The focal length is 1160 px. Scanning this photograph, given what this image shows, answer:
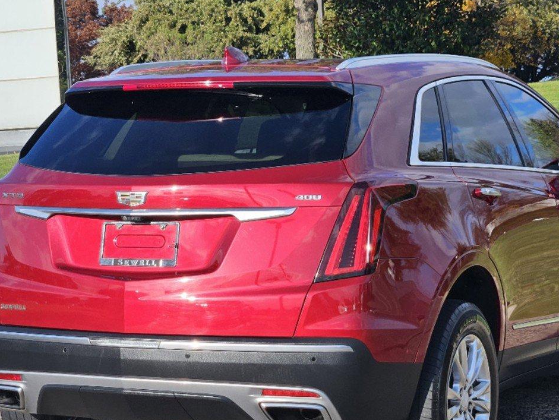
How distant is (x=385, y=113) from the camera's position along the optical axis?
4.69 m

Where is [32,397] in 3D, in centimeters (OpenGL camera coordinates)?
(-97, -73, -454)

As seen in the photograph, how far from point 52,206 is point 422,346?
5.02ft

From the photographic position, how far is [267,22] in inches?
2047

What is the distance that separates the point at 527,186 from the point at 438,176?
955mm

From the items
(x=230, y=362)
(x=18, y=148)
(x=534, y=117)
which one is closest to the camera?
(x=230, y=362)

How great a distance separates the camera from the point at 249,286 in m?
4.19

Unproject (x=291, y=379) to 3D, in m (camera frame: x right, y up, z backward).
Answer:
(0.04, -0.61, -4.15)

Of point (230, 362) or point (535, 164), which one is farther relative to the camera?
point (535, 164)

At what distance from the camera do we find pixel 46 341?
446 cm

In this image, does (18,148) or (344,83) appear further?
(18,148)

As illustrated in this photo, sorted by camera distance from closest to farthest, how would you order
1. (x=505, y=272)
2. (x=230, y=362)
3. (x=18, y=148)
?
(x=230, y=362), (x=505, y=272), (x=18, y=148)

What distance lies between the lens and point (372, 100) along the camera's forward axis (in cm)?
467

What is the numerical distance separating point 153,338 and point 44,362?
485 millimetres

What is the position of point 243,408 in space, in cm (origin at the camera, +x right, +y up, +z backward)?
(-13, -72, -422)

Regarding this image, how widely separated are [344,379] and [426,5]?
24427 mm

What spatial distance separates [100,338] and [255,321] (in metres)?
0.61

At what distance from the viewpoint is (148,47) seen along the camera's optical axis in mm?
55706

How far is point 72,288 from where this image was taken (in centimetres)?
443

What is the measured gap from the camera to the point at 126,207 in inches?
171

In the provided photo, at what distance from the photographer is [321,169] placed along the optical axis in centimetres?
432

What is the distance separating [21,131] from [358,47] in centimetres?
843
